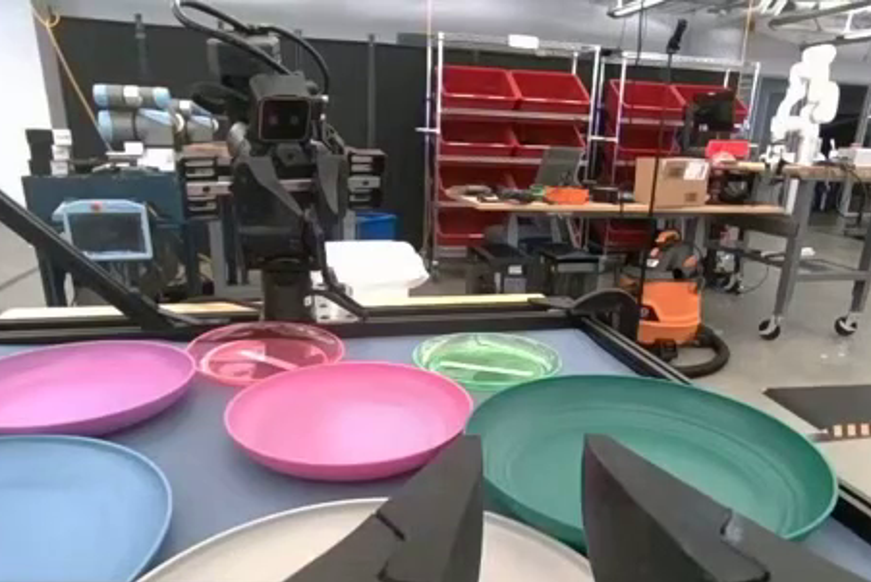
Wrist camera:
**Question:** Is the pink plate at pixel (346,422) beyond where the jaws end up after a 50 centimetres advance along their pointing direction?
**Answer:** No

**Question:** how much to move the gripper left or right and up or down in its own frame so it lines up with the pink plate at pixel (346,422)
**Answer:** Left 11.1 centimetres, down 17.9 centimetres

